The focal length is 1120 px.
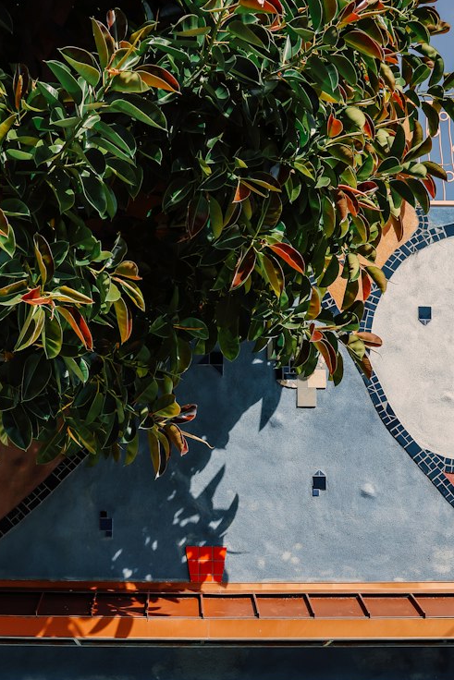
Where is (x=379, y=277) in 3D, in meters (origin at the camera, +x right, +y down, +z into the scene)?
(1.05, -0.42, 7.91)

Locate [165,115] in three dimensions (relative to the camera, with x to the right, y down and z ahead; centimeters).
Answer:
(-34, -119, 611)

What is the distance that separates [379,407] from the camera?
10353 mm

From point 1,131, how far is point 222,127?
4.54 feet

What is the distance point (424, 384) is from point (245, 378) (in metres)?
1.66

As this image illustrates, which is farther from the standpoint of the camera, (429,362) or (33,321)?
(429,362)

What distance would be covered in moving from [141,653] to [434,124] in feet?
16.1

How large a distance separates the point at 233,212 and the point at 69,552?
4578 mm

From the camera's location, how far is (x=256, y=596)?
960 cm

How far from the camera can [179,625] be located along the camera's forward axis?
891 centimetres

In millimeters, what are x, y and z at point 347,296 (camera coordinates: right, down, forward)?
(834, -298, 7918)

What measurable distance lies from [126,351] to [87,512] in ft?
10.5

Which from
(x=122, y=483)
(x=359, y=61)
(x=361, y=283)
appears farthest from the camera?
(x=122, y=483)

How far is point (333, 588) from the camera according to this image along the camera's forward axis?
9.80 meters

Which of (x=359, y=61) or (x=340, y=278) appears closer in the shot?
(x=359, y=61)

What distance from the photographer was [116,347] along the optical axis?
6.86 metres

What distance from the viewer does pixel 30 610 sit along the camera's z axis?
352 inches

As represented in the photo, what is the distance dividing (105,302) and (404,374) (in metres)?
5.14

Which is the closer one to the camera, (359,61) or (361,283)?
(359,61)

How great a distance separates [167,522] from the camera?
988cm

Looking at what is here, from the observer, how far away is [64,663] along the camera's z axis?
30.6 feet

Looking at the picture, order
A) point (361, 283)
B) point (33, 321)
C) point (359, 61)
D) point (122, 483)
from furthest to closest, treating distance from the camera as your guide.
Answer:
point (122, 483) > point (361, 283) > point (359, 61) > point (33, 321)

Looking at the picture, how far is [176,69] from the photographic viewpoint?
6.05 metres
